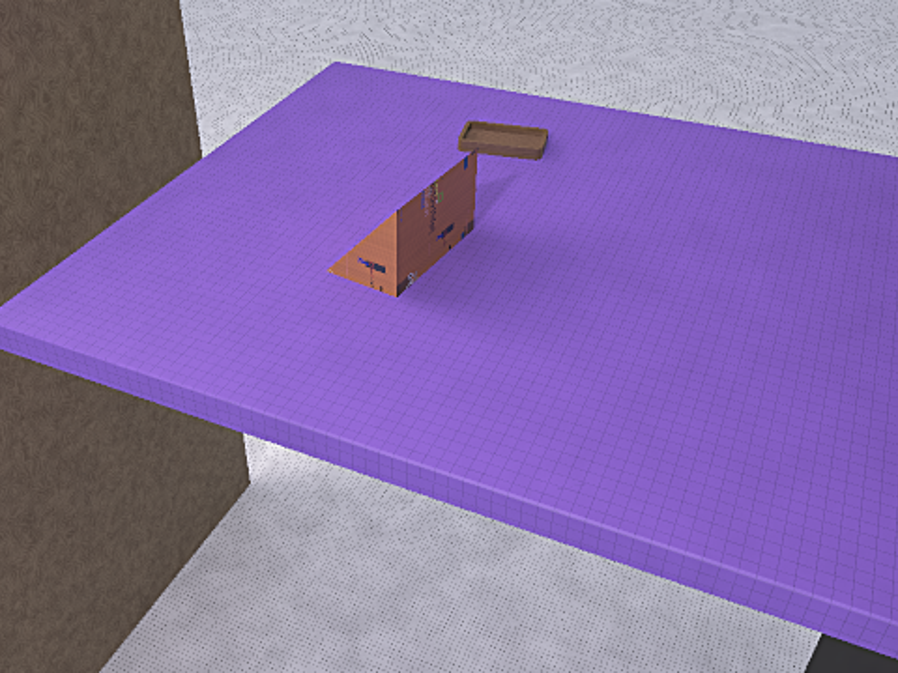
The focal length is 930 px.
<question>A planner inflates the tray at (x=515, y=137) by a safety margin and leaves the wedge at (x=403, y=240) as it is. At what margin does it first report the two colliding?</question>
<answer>13.2 cm</answer>
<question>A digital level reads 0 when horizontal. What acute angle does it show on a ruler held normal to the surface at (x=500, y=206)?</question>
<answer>90°</answer>
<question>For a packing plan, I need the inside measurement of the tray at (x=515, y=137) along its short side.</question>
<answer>4.3 cm</answer>
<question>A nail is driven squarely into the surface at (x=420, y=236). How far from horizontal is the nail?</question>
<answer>0°</answer>
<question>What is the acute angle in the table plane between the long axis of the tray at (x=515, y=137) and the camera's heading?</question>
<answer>78°</answer>
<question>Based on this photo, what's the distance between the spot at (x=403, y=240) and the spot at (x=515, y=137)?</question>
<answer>31.1 cm</answer>
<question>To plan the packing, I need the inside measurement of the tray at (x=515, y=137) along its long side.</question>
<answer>8.1 cm</answer>
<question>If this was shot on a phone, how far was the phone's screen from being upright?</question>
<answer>38°</answer>
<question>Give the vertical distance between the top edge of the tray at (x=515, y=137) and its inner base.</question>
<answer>0.8 cm</answer>
